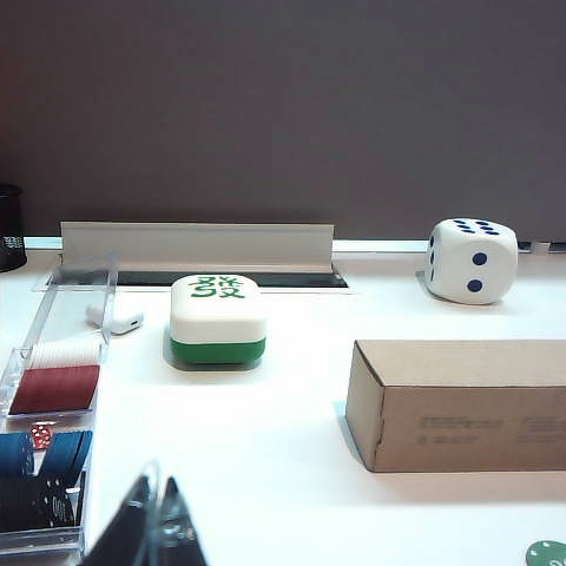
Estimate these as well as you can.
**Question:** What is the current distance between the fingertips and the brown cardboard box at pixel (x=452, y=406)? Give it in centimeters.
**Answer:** 30.3 cm.

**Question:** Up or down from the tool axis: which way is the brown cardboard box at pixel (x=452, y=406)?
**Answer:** Down.

